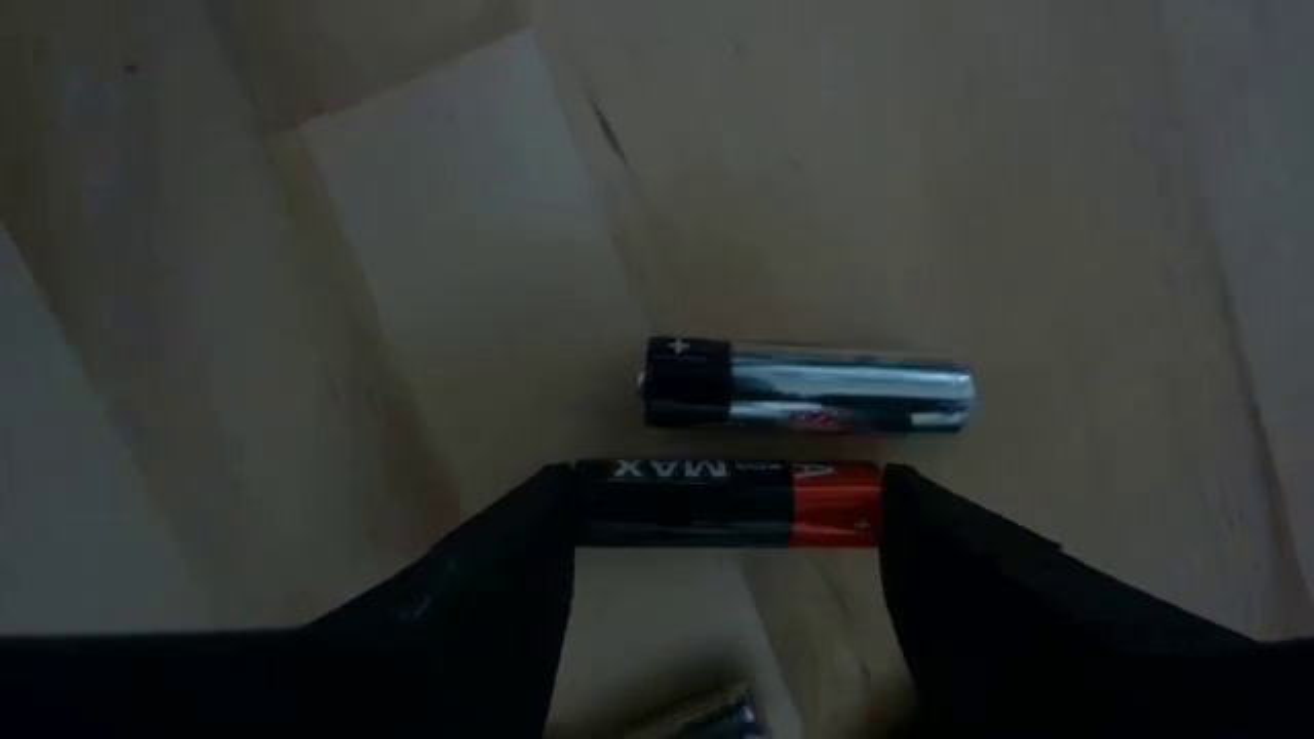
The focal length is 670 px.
> Work out how far the black-and-red battery at pixel column 729, row 506 is from the camera's viewpoint.
10.1 cm.
> will need to grip the silvery battery at pixel column 812, row 386, how wide is it
1.2 cm.
> In the real world, how long is the silvery battery at pixel column 812, row 386?
5.0 cm.
